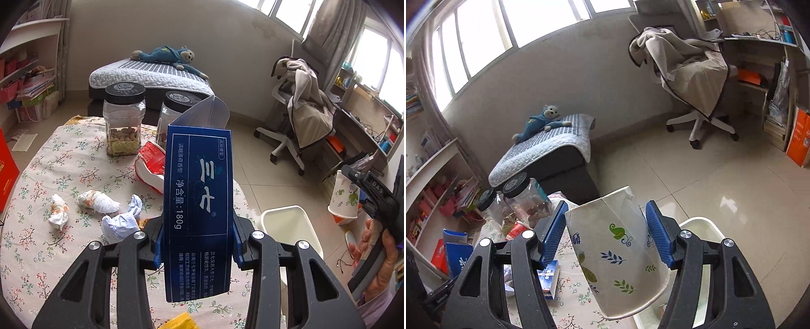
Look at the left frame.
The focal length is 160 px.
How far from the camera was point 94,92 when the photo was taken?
49.8 cm

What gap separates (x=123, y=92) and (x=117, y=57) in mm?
962

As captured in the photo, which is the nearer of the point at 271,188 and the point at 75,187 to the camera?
the point at 75,187

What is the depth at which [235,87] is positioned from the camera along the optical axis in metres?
1.175

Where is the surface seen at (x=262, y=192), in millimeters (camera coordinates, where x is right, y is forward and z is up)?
(372, 840, -144)

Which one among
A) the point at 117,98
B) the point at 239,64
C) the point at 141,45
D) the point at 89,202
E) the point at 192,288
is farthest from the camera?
the point at 239,64

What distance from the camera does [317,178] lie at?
4.086 feet

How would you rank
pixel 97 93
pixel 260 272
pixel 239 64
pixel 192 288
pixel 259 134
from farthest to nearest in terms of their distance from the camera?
pixel 259 134 → pixel 239 64 → pixel 97 93 → pixel 192 288 → pixel 260 272

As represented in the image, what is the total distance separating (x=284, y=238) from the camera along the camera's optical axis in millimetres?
476

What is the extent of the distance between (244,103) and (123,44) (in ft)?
3.742

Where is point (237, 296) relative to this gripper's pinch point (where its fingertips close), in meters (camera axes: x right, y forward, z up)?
(0.073, 0.080, -0.206)

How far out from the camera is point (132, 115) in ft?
0.981

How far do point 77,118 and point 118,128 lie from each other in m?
0.280

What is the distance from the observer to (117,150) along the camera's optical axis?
346 millimetres

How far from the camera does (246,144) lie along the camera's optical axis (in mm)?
1164

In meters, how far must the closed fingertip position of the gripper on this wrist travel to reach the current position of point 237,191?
0.294

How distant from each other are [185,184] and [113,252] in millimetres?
56

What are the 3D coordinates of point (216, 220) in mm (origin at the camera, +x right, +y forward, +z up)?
(10, 84, -30)

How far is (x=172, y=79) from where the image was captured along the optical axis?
0.550m

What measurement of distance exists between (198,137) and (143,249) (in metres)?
0.069

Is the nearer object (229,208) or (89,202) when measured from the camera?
(229,208)

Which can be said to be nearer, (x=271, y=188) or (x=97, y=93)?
(x=97, y=93)

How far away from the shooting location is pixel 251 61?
100.0 centimetres

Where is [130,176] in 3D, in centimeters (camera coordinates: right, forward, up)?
(-15.5, 32.9, -1.9)

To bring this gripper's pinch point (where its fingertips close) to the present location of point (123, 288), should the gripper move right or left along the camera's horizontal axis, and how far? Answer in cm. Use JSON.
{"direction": "left", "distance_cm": 2.9}

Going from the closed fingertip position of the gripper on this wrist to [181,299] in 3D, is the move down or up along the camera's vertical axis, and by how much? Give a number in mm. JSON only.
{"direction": "down", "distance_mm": 52}

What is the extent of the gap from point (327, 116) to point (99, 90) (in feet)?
4.501
